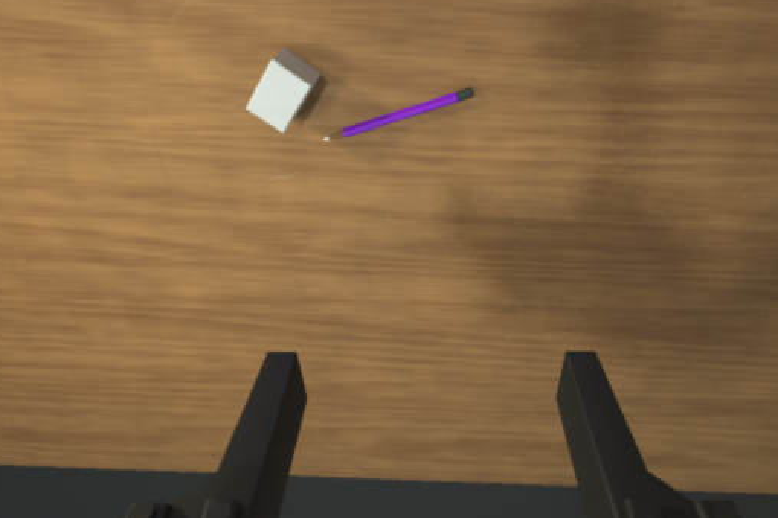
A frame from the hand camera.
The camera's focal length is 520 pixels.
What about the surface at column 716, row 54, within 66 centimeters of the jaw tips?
yes
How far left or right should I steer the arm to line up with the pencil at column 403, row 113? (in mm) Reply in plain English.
Centering the tool tip on the pencil at column 403, row 113 calls for a sideways translation of 19 millimeters left.
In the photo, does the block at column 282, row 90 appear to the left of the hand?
yes
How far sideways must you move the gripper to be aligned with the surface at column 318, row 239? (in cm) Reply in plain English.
The lateral shift required before the jaws line up with the surface at column 318, row 239 is 9.6 centimeters left.
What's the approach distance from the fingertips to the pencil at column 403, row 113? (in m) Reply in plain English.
Along where the gripper points, the separation between its tips and the pencil at column 403, row 113 is 0.270 meters.
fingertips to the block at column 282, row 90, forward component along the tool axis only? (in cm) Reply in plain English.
Counting only the direction the gripper points, the block at column 282, row 90 is ahead of the jaw tips by 24.6 centimeters.
